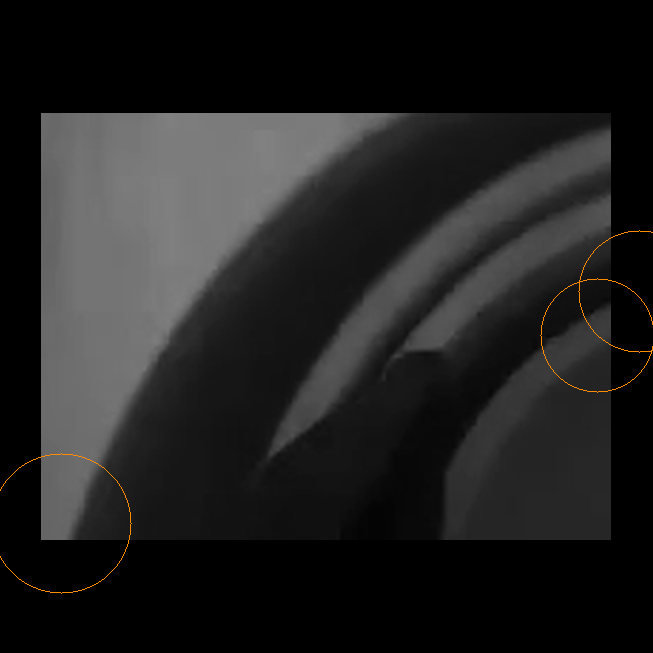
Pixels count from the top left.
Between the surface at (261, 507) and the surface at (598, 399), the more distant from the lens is the surface at (598, 399).
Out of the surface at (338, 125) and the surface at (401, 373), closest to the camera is the surface at (401, 373).
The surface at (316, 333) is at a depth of 192 millimetres.
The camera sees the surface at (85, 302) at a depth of 281 millimetres.
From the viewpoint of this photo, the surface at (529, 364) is 195 millimetres away.
